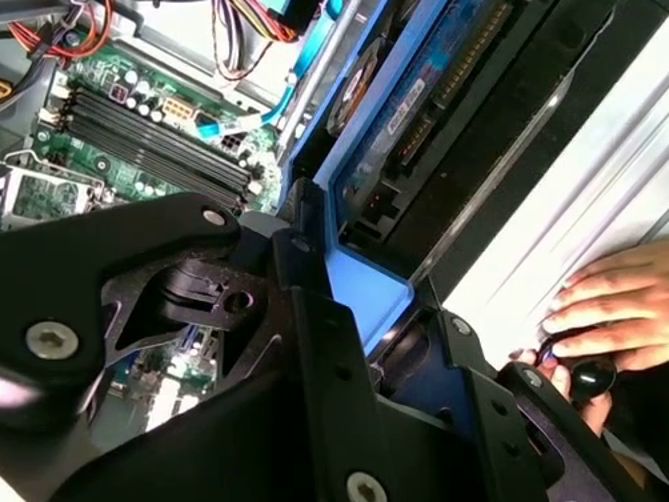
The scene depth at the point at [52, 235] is 81 mm.
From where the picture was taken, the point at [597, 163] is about 414 mm away.
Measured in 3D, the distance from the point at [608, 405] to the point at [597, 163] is 218 mm.
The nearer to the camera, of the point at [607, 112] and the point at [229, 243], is the point at [229, 243].
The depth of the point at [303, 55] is 291 mm.
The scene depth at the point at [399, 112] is 139 mm.
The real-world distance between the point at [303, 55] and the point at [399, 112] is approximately 172 mm.
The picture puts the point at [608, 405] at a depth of 473 mm.
